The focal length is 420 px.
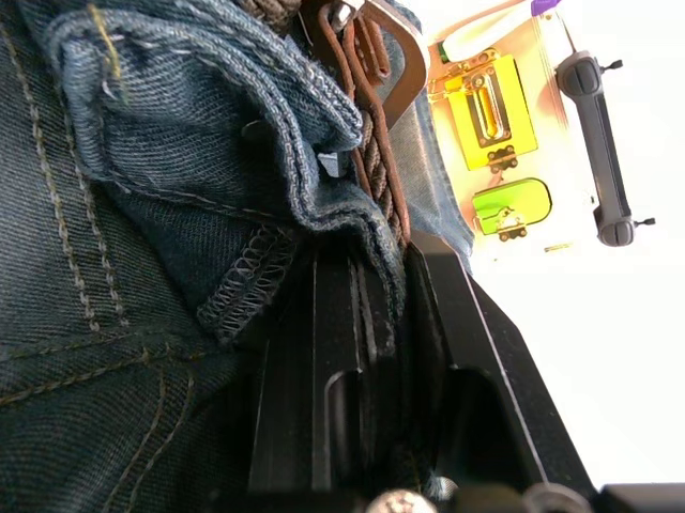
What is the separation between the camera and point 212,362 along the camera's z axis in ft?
0.259

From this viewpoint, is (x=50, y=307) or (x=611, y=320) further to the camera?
(x=611, y=320)

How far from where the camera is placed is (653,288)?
1.678 ft

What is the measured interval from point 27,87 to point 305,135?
5.0 centimetres

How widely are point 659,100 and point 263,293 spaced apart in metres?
0.629

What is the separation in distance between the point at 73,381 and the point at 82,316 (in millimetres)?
12

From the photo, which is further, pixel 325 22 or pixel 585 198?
pixel 585 198

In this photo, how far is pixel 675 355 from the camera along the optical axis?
49.6 cm

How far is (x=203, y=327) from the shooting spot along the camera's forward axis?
8.4 centimetres

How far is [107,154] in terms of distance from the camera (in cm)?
6.6

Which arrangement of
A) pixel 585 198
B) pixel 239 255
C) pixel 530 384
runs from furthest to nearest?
pixel 585 198
pixel 239 255
pixel 530 384

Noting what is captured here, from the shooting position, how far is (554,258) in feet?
1.854

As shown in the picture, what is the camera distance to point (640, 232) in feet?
1.709

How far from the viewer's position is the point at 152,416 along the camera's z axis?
6.8 centimetres

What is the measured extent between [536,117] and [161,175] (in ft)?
1.542

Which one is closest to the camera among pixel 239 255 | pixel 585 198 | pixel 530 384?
pixel 530 384

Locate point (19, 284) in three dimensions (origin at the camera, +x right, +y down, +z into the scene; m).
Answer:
(-0.051, 0.006, 0.066)

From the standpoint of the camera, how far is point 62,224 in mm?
73

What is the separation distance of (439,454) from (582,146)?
1.548 feet

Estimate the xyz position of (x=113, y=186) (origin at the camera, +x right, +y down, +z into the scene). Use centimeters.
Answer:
(-4.1, -1.1, 7.6)

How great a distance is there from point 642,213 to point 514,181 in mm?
199

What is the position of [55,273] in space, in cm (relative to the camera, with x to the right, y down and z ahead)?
(-4.9, 0.4, 7.0)
